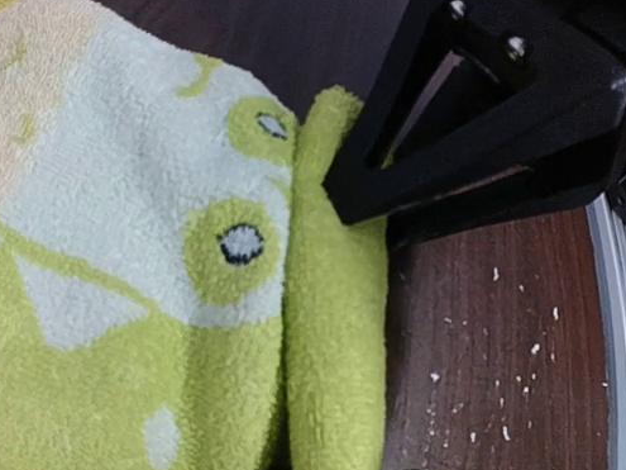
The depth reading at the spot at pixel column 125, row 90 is 9.5 cm.
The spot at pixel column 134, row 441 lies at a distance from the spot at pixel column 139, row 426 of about 0.3 cm.
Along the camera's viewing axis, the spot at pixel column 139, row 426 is 7.3 cm out.
